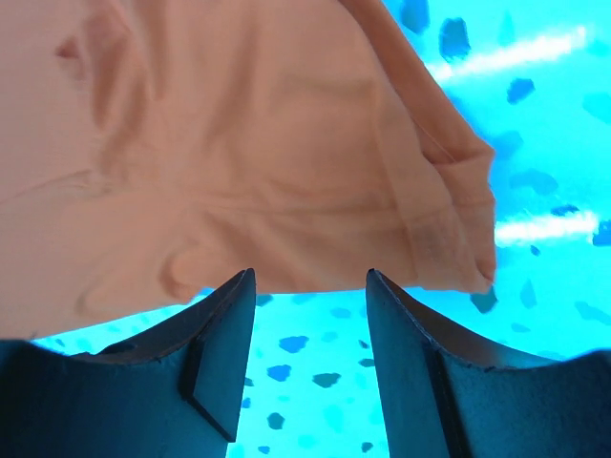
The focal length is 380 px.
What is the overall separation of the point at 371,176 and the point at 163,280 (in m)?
0.132

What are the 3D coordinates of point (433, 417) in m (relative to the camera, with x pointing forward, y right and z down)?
(0.067, 0.022, 0.033)

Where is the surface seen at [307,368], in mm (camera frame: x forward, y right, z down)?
(238, -3, 85)

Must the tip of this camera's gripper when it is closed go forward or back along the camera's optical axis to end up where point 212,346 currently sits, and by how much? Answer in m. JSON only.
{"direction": "back", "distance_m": 0.063}

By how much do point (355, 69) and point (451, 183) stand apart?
0.065m

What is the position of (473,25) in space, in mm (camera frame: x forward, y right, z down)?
(157, 68, -89)

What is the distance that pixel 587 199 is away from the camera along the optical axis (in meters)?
0.163

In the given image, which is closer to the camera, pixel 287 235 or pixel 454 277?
pixel 454 277

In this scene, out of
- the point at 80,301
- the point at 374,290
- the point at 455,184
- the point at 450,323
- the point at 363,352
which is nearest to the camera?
the point at 450,323

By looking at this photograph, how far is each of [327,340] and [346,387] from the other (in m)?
0.034

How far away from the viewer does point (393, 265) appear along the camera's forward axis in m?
0.186

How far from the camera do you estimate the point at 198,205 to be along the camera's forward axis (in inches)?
8.30

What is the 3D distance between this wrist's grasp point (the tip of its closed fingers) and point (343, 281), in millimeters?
52

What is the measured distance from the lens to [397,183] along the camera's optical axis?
0.532 feet

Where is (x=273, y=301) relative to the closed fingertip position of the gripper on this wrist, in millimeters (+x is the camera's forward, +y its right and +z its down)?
(81, -23, 23)

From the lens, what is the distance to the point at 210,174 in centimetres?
20.2

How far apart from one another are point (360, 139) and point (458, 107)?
0.151 ft

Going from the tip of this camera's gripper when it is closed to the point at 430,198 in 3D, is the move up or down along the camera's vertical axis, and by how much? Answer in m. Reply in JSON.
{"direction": "up", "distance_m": 0.033}

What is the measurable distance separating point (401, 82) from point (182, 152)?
123 mm

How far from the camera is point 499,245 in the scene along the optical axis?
0.180 m

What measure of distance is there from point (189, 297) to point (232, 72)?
0.410 feet

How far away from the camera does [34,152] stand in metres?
0.255

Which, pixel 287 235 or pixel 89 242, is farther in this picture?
pixel 89 242

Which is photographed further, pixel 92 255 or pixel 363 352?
pixel 92 255

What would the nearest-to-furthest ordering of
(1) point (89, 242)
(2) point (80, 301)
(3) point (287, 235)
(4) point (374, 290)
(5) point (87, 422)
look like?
1. (5) point (87, 422)
2. (4) point (374, 290)
3. (3) point (287, 235)
4. (1) point (89, 242)
5. (2) point (80, 301)

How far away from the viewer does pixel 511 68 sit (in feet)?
0.517

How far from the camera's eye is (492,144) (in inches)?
6.63
